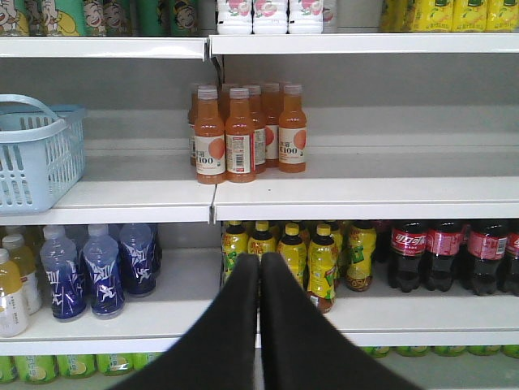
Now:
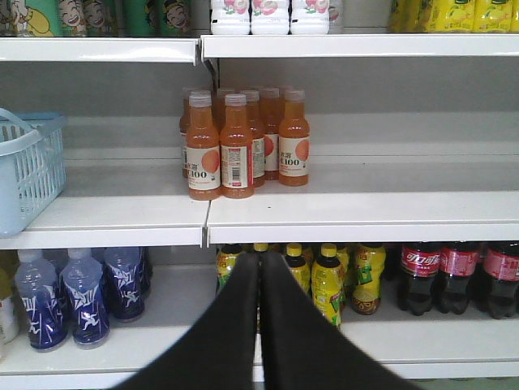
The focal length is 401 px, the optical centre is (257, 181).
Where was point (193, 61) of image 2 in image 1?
[202, 57]
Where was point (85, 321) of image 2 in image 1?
[103, 293]
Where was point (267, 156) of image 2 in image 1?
[268, 145]
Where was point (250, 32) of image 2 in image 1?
[252, 32]
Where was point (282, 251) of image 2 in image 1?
[281, 231]
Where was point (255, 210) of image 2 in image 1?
[257, 192]
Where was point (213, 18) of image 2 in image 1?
[219, 19]
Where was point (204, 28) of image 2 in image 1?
[211, 28]
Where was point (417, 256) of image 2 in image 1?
[405, 237]
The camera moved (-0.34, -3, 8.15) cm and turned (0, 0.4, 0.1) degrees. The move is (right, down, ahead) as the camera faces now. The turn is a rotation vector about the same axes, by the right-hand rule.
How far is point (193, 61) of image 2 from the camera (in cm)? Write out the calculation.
Same point in image 1: (202, 57)
Lens distortion: small
With the camera's turn undone = (202, 57) rotated by (0, -0.4, -0.1) degrees = (199, 57)
Parallax in x = 199 - 193 = 6 px, too small to triangulate
Depth ≈ 57.6 cm
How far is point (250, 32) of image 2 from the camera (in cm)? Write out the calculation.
Same point in image 1: (252, 32)
Lens distortion: small
With the camera's turn undone = (252, 32) rotated by (0, -0.4, -0.1) degrees = (249, 32)
Parallax in x = 249 - 250 = -1 px, too small to triangulate
Depth ≈ 67.5 cm
